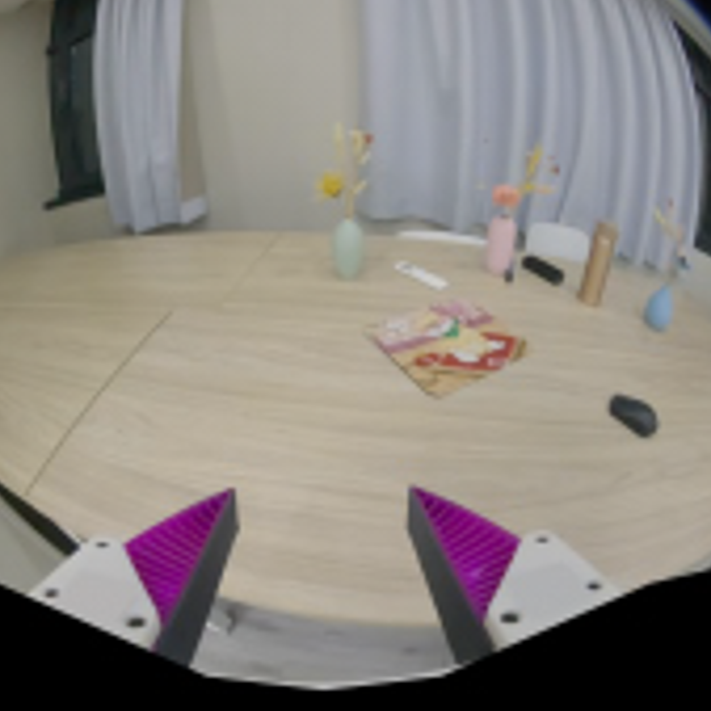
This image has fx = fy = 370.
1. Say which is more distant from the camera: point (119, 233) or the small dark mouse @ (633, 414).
Point (119, 233) is the more distant one.
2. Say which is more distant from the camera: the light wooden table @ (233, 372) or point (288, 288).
Point (288, 288) is the more distant one.
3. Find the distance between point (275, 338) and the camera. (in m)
Somewhere near 0.630 metres.
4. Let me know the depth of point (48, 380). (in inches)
Looks like 20.0 inches.
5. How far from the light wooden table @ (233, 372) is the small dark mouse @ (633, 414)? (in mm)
Around 654 millimetres, point to point.
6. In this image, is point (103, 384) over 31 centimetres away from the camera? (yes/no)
Yes
